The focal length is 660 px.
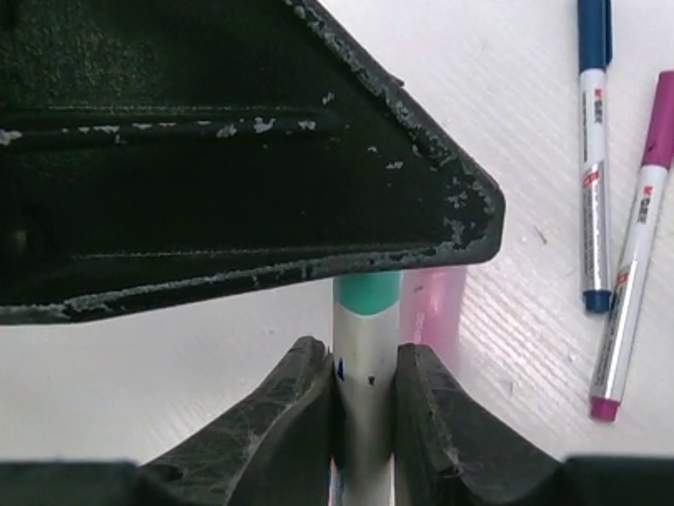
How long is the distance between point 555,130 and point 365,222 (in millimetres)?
193

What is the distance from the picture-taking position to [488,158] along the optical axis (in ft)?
0.890

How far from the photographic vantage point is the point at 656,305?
0.791 ft

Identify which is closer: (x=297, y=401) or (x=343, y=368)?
(x=297, y=401)

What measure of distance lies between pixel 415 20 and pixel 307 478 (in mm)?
248

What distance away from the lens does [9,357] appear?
299 millimetres

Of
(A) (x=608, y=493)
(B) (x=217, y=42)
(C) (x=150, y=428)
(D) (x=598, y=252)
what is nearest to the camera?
(A) (x=608, y=493)

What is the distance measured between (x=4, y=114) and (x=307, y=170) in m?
0.040

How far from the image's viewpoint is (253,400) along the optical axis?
0.103m

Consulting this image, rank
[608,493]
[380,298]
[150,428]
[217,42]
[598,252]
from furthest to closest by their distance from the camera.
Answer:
[150,428]
[598,252]
[380,298]
[217,42]
[608,493]

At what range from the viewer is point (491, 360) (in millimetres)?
250

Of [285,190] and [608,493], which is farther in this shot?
[285,190]

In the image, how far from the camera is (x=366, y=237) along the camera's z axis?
4.02 inches

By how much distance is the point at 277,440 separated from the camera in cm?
8.6

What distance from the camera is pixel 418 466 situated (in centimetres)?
8.5

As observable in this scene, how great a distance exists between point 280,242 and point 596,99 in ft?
0.668

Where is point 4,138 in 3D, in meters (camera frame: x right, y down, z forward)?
(-0.040, -0.014, 0.081)

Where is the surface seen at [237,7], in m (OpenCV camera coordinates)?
(-0.013, -0.033, 0.089)

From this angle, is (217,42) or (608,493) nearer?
(608,493)

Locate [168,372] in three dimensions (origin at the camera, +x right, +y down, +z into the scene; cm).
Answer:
(-7.1, 5.1, 27.9)

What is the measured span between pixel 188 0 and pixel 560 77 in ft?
0.729

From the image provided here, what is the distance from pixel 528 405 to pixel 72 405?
0.630 feet

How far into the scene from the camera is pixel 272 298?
0.277 m
